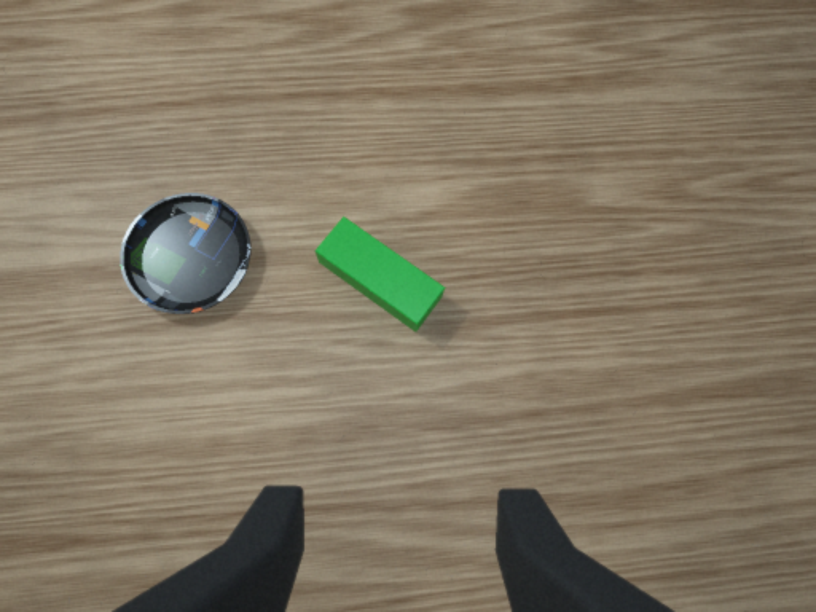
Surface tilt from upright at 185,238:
90°
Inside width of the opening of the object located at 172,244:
0.075 m
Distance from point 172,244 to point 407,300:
0.154 m
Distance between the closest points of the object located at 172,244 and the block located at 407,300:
0.041 m
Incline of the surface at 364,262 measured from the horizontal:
0°
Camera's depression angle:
75°
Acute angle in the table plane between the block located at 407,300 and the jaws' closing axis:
35°
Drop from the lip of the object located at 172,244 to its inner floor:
0.009 m
